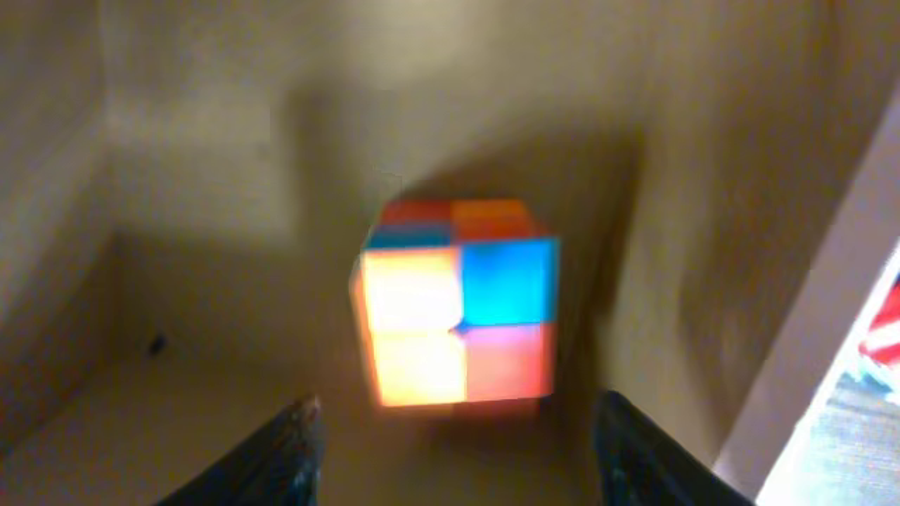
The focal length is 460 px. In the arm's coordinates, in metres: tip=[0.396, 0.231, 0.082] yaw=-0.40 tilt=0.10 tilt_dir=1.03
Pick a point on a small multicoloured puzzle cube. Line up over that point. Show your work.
Small multicoloured puzzle cube: pixel (454, 274)
Spot straight below the gripper: (444, 338)
Offset right in the image ≈ 0.002 m
Offset up in the image ≈ 0.020 m
Image right, in the arm's axes = (cos(yaw), sin(yaw)) = (cos(-0.40), sin(-0.40)) = (0.921, -0.389)
Image up, in the arm's axes = (-sin(yaw), cos(yaw)) = (0.389, 0.921)
Move = offset right × image right + offset up × image up = 0.002 × (0.921, -0.389) + 0.020 × (0.389, 0.921) = (0.010, 0.018) m
Target = tip + move = (0.396, 0.231) + (0.010, 0.018) = (0.406, 0.249) m
Distance to move = √(0.010² + 0.018²) = 0.021 m
Lined up to begin with (within 0.02 m)? 0.021 ≥ 0.02, so no
